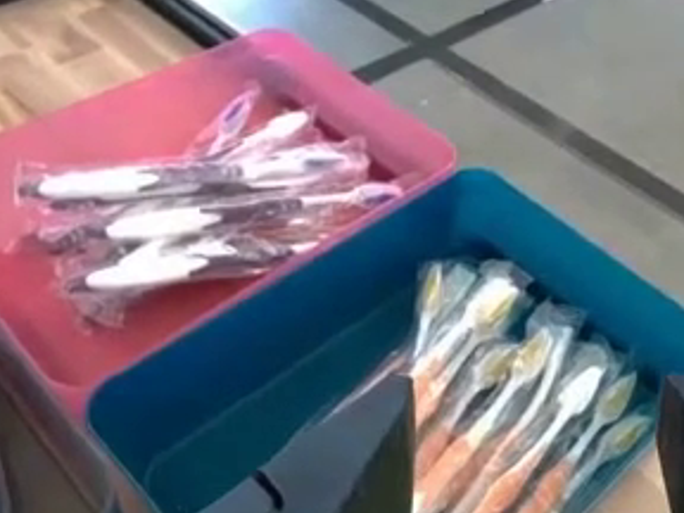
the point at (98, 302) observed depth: 16.8 inches
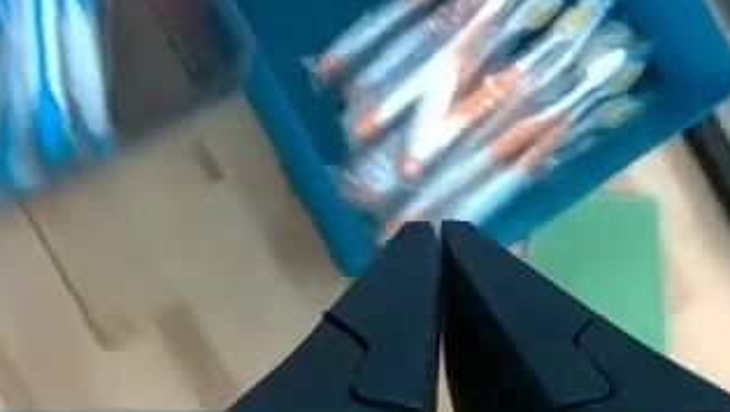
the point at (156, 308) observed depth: 14.2 inches
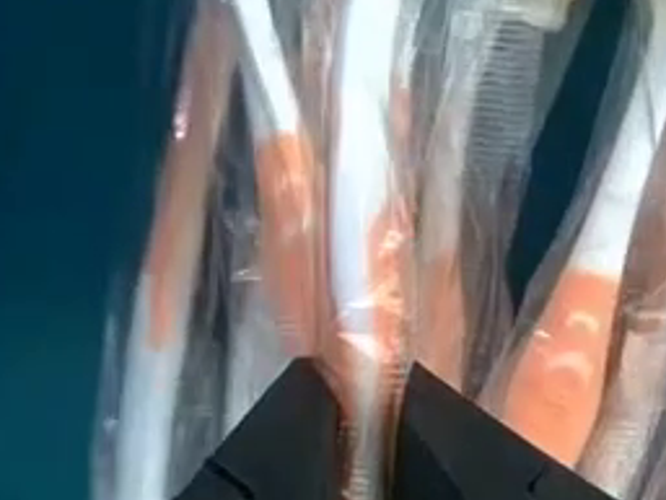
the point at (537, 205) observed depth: 4.6 inches
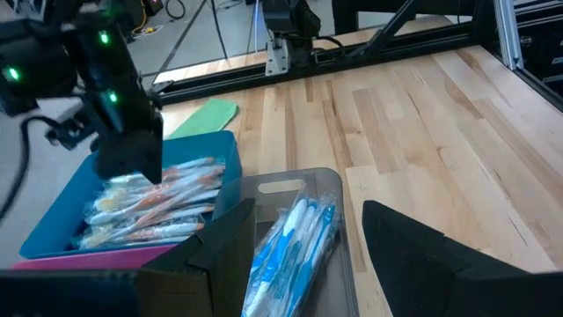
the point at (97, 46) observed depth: 10.6 inches
